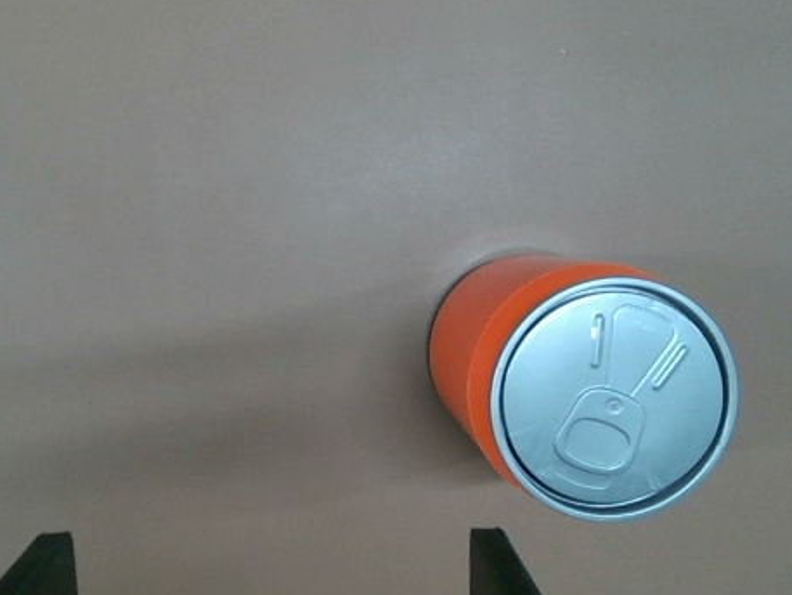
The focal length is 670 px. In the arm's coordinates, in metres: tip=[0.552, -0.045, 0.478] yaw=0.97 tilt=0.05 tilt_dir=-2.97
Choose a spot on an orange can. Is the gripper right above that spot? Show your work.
Orange can: pixel (584, 375)
Going straight down, the gripper lands at: (321, 318)
Gap right in the picture ≈ 0.180 m
Gap up in the picture ≈ -0.017 m
Picture right, in the arm's axes = (cos(yaw), sin(yaw)) = (cos(0.97), sin(0.97)) = (0.565, 0.825)
Picture up, in the arm's axes = (-sin(yaw), cos(yaw)) = (-0.825, 0.565)
Move = gap right · picture right + gap up · picture up = 0.180 · (0.565, 0.825) + (-0.017) · (-0.825, 0.565) = (0.116, 0.139) m
Target = tip + move = (0.552, -0.045) + (0.116, 0.139) = (0.668, 0.094) m
Distance to move = √(0.116² + 0.139²) = 0.181 m
Lined up (within 0.02 m)? 0.181 ≥ 0.02, so no
